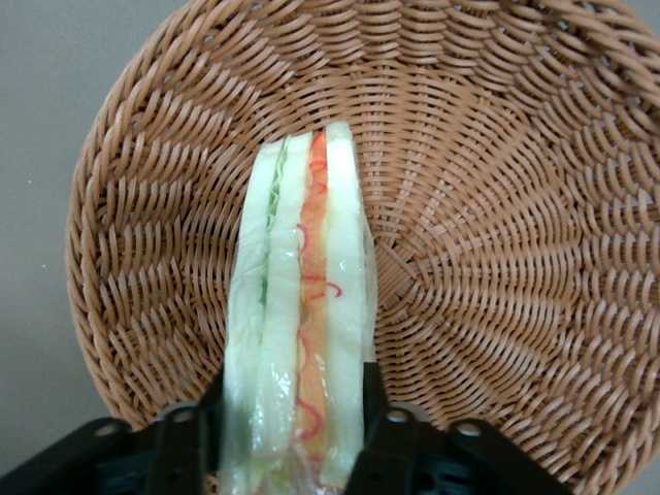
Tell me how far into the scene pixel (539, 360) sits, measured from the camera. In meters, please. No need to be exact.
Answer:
About 0.22 m.
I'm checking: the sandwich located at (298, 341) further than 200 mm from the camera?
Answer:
no
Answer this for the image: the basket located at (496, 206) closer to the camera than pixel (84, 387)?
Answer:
yes
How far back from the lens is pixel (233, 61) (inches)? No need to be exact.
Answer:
Close to 7 in.
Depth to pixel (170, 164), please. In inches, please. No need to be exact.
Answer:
Approximately 8 in.
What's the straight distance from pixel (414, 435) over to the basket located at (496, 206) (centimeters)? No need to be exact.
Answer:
Just about 14 cm.
